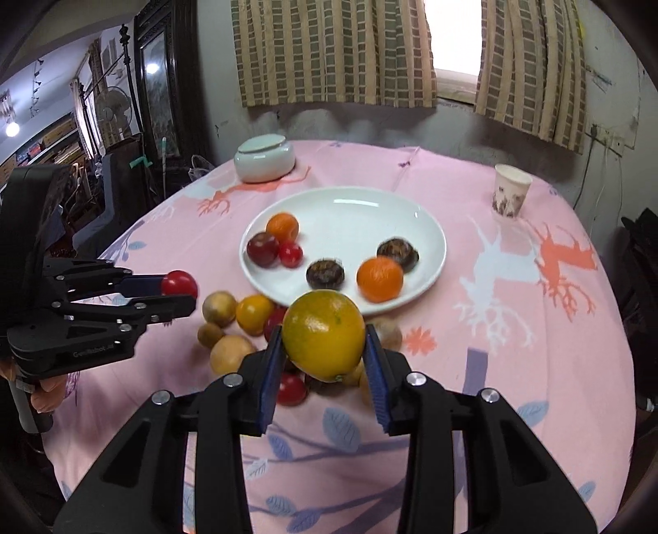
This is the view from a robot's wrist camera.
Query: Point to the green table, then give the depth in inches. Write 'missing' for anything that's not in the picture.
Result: missing
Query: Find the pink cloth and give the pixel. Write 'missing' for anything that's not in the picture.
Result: x=514, y=369
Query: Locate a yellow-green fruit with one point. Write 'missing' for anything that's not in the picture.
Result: x=323, y=334
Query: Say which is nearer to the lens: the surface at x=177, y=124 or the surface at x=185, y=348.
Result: the surface at x=185, y=348
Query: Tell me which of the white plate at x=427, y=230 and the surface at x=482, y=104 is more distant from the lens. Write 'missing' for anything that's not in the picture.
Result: the surface at x=482, y=104
